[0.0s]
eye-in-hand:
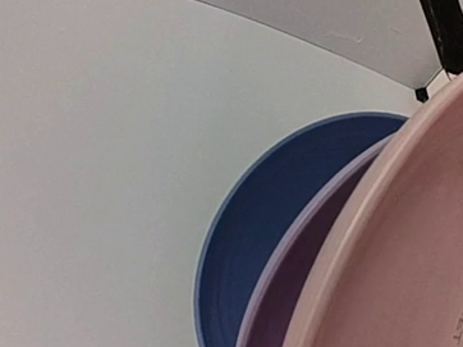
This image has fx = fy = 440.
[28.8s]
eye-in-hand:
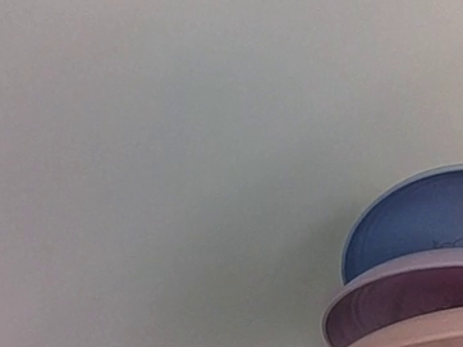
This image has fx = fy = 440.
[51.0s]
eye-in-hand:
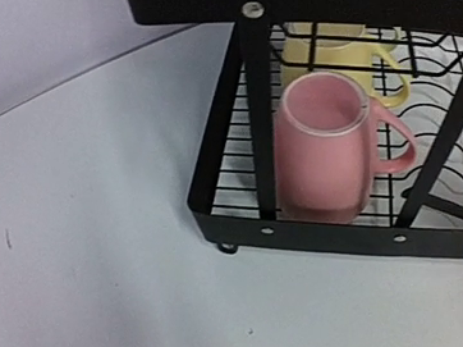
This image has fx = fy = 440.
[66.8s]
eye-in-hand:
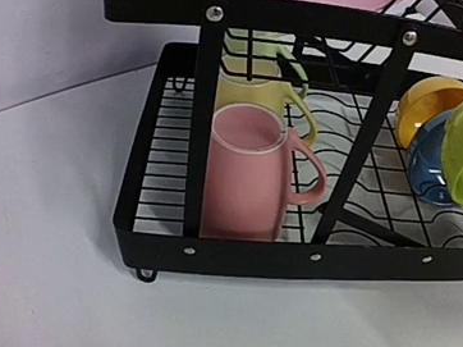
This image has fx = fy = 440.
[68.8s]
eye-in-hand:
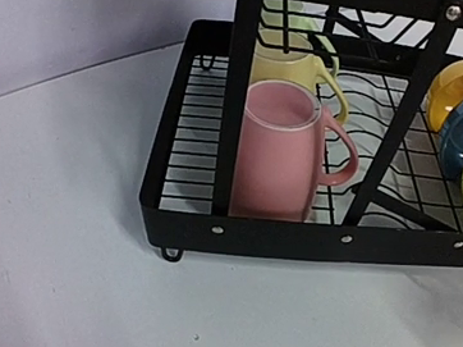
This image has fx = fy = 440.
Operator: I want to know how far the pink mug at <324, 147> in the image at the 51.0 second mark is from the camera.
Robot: 265 mm
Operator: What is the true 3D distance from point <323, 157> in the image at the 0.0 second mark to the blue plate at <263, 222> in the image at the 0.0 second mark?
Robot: 45 mm
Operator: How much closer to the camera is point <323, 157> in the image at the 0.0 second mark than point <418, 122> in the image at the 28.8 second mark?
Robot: 291 mm
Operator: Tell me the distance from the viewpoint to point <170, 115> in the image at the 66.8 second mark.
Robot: 500 mm
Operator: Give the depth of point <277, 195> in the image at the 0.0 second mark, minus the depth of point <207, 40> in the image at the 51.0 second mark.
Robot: -301 mm
